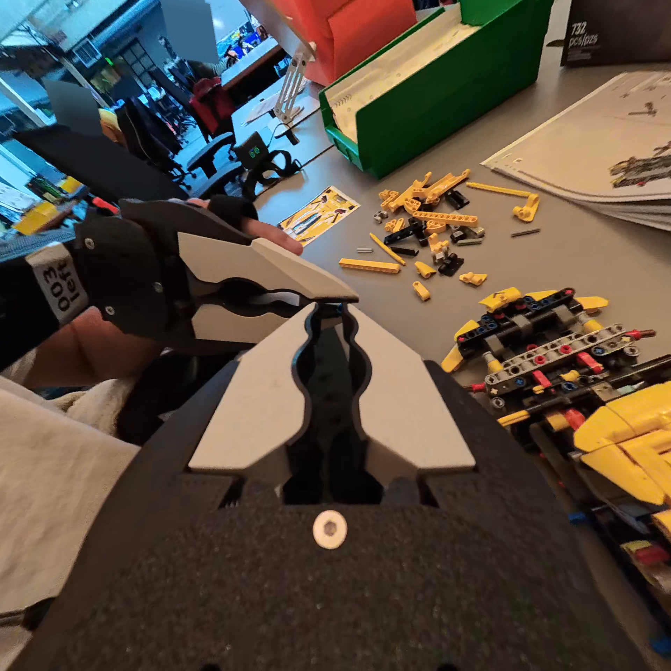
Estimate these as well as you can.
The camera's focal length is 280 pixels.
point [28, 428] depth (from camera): 0.22 m
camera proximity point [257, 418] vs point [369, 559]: point [369, 559]
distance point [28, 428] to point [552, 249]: 0.46 m
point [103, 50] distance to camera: 4.37 m
